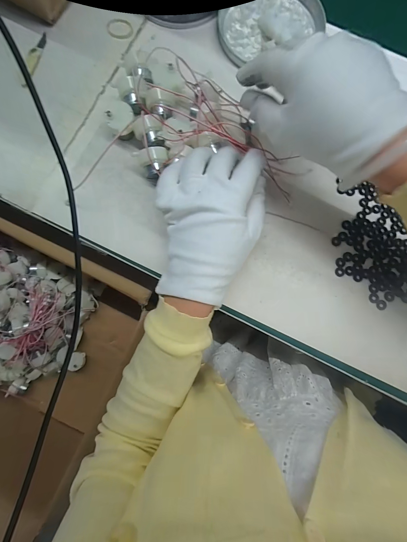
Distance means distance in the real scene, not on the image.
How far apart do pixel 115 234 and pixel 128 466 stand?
22.9 cm

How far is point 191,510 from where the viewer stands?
0.510 feet

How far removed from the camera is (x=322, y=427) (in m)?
0.216

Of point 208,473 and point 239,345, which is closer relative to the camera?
point 208,473

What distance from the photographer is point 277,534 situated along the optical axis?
0.147 m

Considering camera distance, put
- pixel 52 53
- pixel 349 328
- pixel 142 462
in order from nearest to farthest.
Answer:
pixel 142 462
pixel 349 328
pixel 52 53

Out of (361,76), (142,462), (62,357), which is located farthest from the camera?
(62,357)

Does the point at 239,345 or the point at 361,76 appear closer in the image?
the point at 361,76

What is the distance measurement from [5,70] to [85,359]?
0.445 m

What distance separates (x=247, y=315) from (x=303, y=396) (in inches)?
4.14

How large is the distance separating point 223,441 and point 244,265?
164 mm

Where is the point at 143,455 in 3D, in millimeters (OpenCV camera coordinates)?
(-58, 180, 235)

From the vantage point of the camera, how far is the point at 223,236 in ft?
0.693

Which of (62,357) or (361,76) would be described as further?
(62,357)

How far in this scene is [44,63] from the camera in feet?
0.956

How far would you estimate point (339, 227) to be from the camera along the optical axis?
0.910 feet

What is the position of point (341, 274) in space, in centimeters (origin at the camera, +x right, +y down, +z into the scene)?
(15.5, 0.4, 27.0)

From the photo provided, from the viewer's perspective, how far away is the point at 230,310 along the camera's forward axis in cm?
26.2

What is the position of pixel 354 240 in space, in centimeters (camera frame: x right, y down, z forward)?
(17.3, -3.5, 27.5)

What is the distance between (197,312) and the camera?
21.6 cm

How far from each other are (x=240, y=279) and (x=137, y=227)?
0.131m

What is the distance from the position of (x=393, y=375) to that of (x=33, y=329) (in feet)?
1.601

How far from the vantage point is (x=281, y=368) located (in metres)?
0.305
